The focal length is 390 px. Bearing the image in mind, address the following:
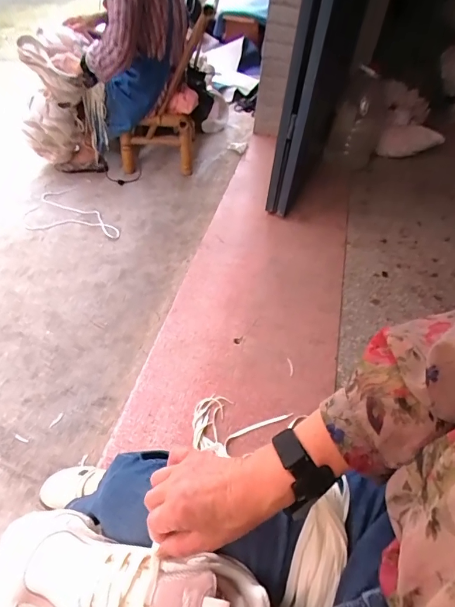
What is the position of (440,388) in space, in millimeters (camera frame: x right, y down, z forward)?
(157, 62, 289)

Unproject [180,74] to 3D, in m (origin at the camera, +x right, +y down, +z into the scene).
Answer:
(-0.177, -0.863, 1.475)

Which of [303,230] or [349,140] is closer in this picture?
[303,230]

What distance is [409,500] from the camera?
0.285 m

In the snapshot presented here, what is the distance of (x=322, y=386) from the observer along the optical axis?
1.055m

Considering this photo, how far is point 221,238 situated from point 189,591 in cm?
120.1

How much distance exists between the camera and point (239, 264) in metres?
1.369

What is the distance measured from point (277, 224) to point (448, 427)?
1274 mm

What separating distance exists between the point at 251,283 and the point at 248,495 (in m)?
1.033

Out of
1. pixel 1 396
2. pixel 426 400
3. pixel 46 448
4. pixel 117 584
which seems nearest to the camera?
pixel 426 400

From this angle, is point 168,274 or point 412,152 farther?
point 412,152

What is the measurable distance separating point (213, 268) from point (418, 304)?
2.273 ft

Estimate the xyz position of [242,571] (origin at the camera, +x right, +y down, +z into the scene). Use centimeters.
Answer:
(1.5, 26.2, 38.2)

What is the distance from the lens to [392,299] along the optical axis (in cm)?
130.3

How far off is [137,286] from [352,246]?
2.641 feet

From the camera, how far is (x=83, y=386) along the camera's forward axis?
101.4 centimetres

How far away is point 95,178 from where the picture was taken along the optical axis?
1.688m

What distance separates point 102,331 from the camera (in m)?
1.146

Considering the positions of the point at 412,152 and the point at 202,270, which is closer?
the point at 202,270

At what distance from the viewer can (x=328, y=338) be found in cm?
114.5

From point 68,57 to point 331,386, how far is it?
4.571ft

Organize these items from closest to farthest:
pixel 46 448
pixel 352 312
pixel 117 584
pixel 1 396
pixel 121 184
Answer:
pixel 117 584 → pixel 46 448 → pixel 1 396 → pixel 352 312 → pixel 121 184

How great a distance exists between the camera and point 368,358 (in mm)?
352
